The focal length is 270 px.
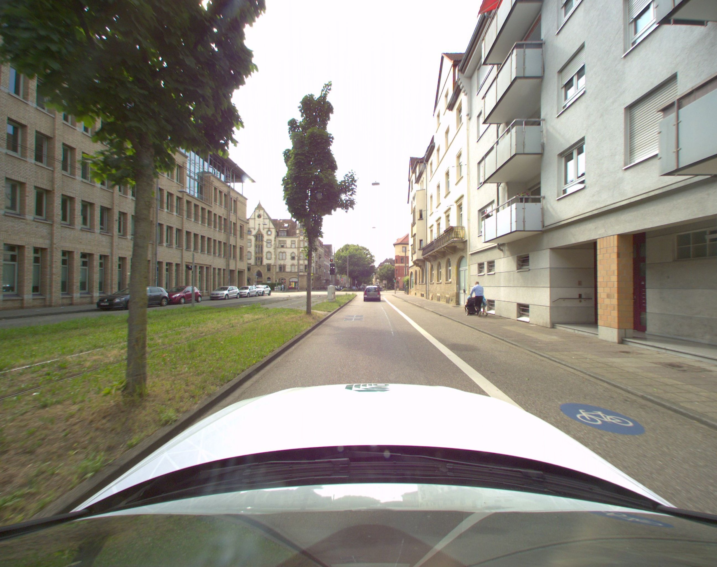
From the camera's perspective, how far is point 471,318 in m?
12.5

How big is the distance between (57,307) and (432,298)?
28.4 m

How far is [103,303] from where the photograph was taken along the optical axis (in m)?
15.9

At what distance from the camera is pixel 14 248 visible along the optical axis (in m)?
16.7

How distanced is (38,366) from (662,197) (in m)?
13.1

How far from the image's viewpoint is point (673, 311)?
22.4 feet

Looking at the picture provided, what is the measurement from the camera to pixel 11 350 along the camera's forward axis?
19.3 ft

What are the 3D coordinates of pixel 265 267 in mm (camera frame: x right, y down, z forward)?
(-28550, -4209, 77833)

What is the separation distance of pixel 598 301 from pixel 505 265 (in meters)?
5.39

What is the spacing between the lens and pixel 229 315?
42.1ft

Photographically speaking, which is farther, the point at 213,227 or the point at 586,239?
the point at 213,227

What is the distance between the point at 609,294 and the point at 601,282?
1.28ft

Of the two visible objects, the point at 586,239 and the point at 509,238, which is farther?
the point at 509,238

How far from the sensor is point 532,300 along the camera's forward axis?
10.6 meters

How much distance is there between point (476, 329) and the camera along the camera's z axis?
9.84 metres

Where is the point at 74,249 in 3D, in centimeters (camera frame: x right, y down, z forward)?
(-1919, -213, 1783)

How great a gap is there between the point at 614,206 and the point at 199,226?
115ft

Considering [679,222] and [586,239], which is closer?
[679,222]

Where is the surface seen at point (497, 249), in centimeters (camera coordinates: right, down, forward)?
(677, -160, 1358)

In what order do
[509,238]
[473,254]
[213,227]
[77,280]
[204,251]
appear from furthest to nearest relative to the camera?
[213,227], [204,251], [77,280], [473,254], [509,238]

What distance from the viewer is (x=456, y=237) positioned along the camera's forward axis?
18343 millimetres

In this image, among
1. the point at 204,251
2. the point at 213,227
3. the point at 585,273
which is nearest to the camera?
the point at 585,273

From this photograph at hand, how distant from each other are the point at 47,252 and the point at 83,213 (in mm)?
4204
